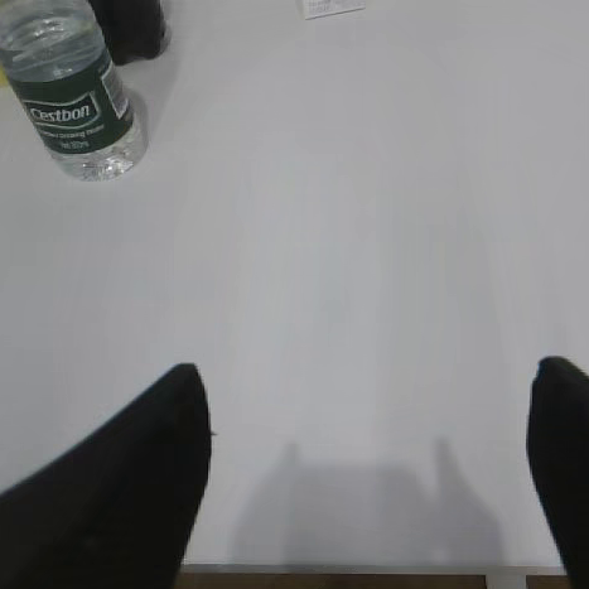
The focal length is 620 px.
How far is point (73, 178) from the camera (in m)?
0.382
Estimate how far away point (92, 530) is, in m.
0.073
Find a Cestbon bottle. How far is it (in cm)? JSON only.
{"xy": [72, 95], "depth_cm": 33.3}
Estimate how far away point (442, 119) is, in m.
0.407
